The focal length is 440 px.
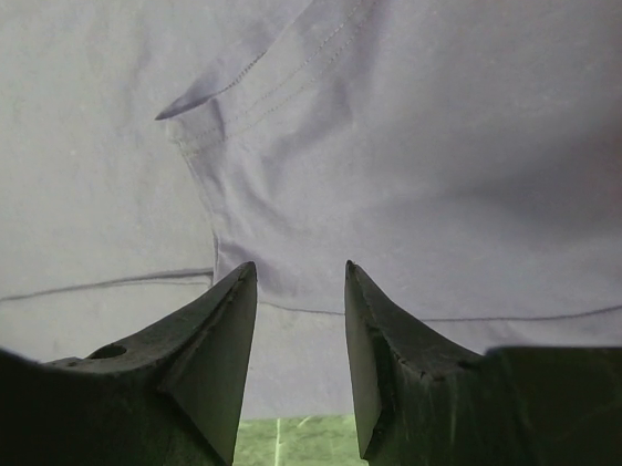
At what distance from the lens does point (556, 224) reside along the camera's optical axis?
0.584 feet

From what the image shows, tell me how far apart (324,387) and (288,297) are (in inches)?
2.30

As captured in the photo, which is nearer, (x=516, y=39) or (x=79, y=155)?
(x=516, y=39)

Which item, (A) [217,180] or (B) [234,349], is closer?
(B) [234,349]

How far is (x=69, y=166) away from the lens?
244 millimetres

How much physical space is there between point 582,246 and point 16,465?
0.20 meters

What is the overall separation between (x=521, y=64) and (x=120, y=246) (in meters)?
0.22

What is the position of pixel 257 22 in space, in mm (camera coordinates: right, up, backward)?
(-23, 91, -185)

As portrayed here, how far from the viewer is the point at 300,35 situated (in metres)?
0.18

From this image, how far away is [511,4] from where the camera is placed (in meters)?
0.16

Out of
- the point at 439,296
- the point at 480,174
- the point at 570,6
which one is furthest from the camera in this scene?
the point at 439,296

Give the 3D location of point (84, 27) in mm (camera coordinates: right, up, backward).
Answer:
(-112, 102, -210)

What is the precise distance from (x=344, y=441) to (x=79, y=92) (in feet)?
0.79

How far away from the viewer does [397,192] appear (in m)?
0.19

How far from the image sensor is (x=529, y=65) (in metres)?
0.16

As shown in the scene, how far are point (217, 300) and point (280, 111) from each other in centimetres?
11.4

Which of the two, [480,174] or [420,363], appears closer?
[420,363]

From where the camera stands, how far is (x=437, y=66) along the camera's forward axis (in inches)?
6.71

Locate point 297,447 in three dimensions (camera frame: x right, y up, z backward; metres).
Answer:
(-0.008, -0.131, -0.268)

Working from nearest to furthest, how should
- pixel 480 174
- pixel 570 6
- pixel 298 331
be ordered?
pixel 570 6, pixel 480 174, pixel 298 331

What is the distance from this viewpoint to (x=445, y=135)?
0.18m

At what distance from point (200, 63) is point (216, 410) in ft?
0.53

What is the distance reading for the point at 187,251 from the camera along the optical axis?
240mm
